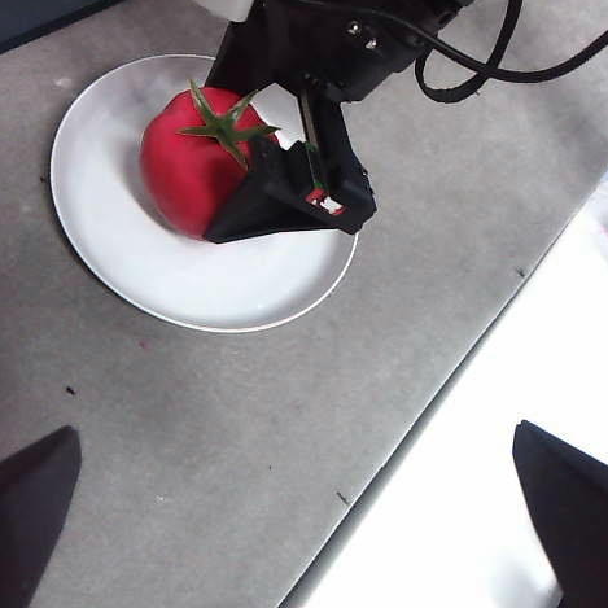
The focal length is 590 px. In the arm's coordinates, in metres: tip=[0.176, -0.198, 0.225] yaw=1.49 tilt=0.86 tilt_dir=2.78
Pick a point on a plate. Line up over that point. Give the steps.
Plate: at (135, 245)
Going straight down, the gripper lands at: (180, 527)
Gap right in the picture ≈ -0.041 m
Gap up in the picture ≈ 0.148 m
Picture right, in the arm's axes = (cos(yaw), sin(yaw)) = (cos(1.49), sin(1.49)) = (0.081, 0.997)
Picture up, in the arm's axes = (-sin(yaw), cos(yaw)) = (-0.997, 0.081)
Move = gap right · picture right + gap up · picture up = -0.041 · (0.081, 0.997) + 0.148 · (-0.997, 0.081) = (-0.151, -0.029) m
Target = tip + move = (0.176, -0.198) + (-0.151, -0.029) = (0.025, -0.227) m
Distance to move = √((-0.151)² + (-0.029)²) = 0.154 m
Lined up before the move (within 0.02 m)? 0.154 ≥ 0.02, so no
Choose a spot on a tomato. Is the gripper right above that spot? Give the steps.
Tomato: at (178, 161)
Going straight down, the gripper lands at: (180, 527)
Gap right in the picture ≈ -0.025 m
Gap up in the picture ≈ 0.172 m
Picture right, in the arm's axes = (cos(yaw), sin(yaw)) = (cos(1.49), sin(1.49)) = (0.081, 0.997)
Picture up, in the arm's axes = (-sin(yaw), cos(yaw)) = (-0.997, 0.081)
Move = gap right · picture right + gap up · picture up = -0.025 · (0.081, 0.997) + 0.172 · (-0.997, 0.081) = (-0.174, -0.011) m
Target = tip + move = (0.176, -0.198) + (-0.174, -0.011) = (0.002, -0.209) m
Distance to move = √((-0.174)² + (-0.011)²) = 0.174 m
Lined up (within 0.02 m)? 0.174 ≥ 0.02, so no
